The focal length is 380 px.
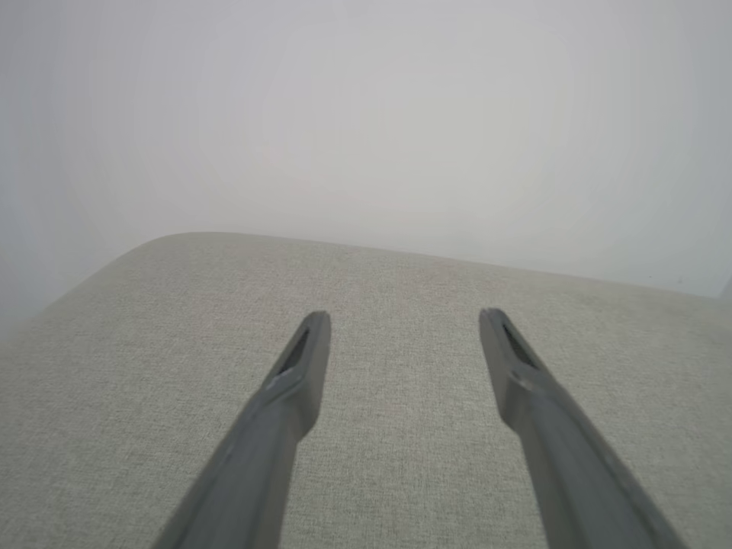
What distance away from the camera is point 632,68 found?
529 mm

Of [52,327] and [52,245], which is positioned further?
[52,245]

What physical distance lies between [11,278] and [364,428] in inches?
33.98

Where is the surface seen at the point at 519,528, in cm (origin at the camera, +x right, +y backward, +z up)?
(8.9, -21.4, -14.9)

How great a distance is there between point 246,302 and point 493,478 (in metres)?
0.269

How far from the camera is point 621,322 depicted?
39.3 centimetres

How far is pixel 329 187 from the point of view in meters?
0.660

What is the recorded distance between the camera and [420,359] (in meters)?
0.321

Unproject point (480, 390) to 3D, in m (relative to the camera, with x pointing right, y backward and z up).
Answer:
(0.090, -0.293, -0.091)

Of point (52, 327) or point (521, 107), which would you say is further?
point (521, 107)

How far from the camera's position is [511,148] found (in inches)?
23.82

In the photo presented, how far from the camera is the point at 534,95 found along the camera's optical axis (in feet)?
1.844

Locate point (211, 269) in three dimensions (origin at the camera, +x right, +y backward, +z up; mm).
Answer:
(-175, -450, 7)

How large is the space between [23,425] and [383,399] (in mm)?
236

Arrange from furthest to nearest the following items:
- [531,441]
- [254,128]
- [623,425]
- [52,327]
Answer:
[254,128] > [52,327] > [623,425] > [531,441]

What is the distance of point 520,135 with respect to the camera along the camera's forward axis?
23.38 inches

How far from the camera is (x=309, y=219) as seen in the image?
68.8cm

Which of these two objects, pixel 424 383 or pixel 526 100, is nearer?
pixel 424 383

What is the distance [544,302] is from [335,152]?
0.408 metres

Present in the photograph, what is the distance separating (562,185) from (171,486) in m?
0.669

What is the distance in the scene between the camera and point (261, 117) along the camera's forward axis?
61.2cm

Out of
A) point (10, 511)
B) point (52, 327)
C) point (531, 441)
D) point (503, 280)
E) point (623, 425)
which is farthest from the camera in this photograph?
point (503, 280)

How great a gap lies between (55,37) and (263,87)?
31.0cm
